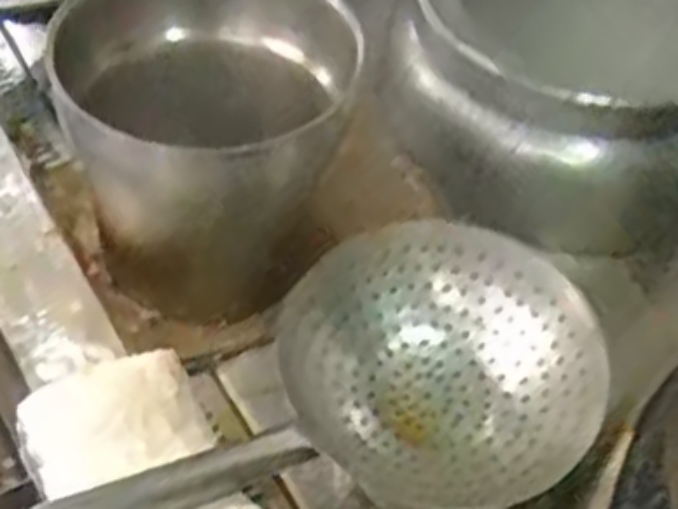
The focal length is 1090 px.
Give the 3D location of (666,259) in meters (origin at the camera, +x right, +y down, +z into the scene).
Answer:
(0.285, 0.005, 0.995)

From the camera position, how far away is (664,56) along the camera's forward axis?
0.940 metres

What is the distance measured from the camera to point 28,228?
837mm

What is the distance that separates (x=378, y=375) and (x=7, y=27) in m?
0.528

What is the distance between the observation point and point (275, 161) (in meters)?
0.760

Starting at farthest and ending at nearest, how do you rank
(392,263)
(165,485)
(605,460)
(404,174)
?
(404,174)
(392,263)
(605,460)
(165,485)

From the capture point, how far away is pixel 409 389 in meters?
0.820

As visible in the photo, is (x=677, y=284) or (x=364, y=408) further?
(x=677, y=284)

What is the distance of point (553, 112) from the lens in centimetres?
94.8

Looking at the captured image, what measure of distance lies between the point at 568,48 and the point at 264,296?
34.6cm

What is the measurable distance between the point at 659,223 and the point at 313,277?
339mm

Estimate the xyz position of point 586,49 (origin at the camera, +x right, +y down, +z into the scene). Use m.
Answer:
(0.210, -0.175, 0.967)

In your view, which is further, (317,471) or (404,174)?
(404,174)

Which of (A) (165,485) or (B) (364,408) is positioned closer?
(A) (165,485)

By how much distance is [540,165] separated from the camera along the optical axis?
971 mm

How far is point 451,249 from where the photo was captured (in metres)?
0.845

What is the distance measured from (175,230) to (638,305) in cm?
43.9

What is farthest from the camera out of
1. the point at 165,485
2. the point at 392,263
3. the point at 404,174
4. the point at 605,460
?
the point at 404,174

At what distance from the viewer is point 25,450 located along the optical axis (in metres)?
0.686

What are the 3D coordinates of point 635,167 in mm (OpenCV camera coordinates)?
(251, -75, 968)

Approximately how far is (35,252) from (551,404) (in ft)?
1.318

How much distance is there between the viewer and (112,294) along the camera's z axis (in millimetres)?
871

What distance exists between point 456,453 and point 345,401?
0.087m
